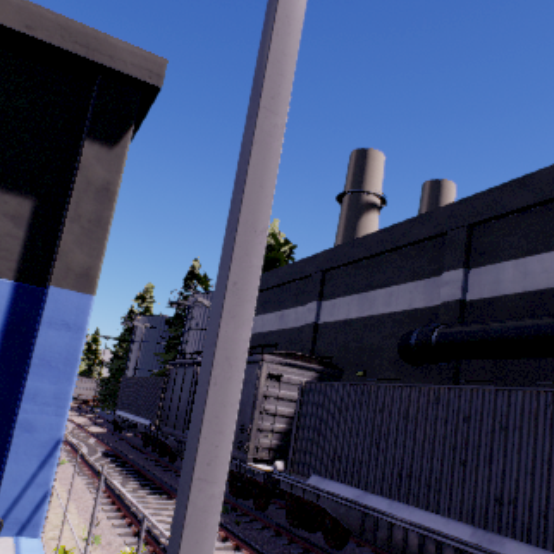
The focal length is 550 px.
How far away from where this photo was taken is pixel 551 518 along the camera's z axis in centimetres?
803

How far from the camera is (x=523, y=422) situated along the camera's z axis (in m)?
8.89

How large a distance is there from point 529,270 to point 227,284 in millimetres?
14679

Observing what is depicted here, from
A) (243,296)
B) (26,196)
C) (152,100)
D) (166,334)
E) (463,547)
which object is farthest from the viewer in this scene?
(166,334)

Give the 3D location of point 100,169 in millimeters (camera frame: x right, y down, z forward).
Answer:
(-3969, -2380, 12462)

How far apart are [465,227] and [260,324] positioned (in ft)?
51.1

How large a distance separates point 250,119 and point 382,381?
1802cm

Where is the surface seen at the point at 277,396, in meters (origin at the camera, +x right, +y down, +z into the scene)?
(0.01, 3.82, 17.25)

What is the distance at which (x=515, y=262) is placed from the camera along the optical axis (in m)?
16.0

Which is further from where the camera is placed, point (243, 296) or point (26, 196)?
point (26, 196)

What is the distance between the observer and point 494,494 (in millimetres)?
8998

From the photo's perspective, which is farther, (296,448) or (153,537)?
(296,448)

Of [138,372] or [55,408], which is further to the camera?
[138,372]

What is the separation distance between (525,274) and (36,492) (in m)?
13.5

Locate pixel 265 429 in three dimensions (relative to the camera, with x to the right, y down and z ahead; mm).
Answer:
(-367, 4822, 17068)

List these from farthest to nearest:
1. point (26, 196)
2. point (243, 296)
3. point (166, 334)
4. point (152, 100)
point (166, 334)
point (152, 100)
point (26, 196)
point (243, 296)

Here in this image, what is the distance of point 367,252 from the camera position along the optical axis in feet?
74.5

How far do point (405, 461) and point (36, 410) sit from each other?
7.60 meters

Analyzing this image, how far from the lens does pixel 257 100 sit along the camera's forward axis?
10.1 ft

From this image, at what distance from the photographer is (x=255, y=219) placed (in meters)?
2.92

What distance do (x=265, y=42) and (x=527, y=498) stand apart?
8115 millimetres

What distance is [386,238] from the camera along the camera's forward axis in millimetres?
21753

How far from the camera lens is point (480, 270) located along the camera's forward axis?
17163mm
